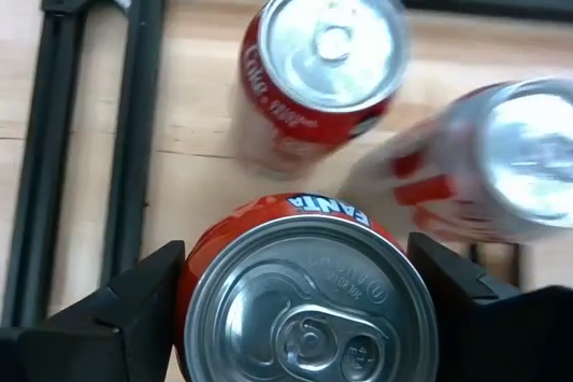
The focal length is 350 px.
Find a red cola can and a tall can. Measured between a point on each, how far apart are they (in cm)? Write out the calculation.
Red cola can: at (470, 181), depth: about 12.3 cm
Tall can: at (325, 48), depth: about 12.2 cm
Gap in the image plane: about 7.0 cm
Depth gap = 12.3 - 12.2 = 0.1 cm
Straight-line distance = sqrt(gap in the image plane^2 + depth gap^2) = sqrt(7.0^2 + 0.1^2) = 7.0 cm
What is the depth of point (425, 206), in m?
0.150
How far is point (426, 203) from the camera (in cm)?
14.8
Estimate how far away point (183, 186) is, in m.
0.236
